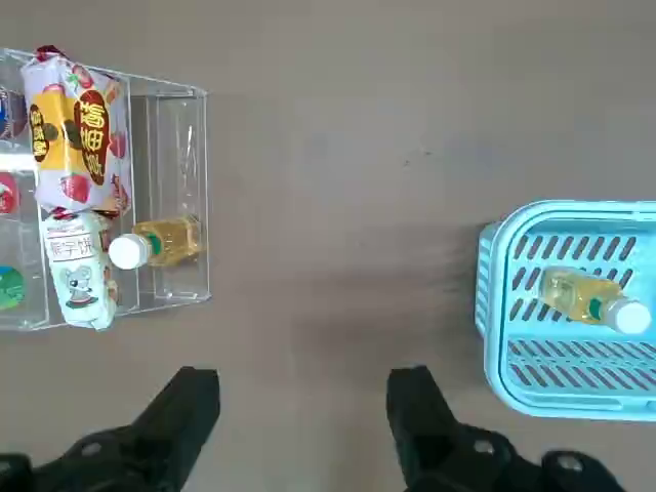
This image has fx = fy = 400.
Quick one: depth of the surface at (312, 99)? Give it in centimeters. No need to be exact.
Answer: 57 centimeters.
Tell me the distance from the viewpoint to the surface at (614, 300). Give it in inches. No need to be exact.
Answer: 17 inches.
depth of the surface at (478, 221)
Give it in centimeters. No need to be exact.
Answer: 58 centimeters.
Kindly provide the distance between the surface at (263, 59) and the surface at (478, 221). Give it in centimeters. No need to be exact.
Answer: 39 centimeters.
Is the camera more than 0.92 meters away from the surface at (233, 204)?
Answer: No.
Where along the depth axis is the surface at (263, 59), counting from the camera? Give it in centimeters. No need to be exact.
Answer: 57 centimeters.
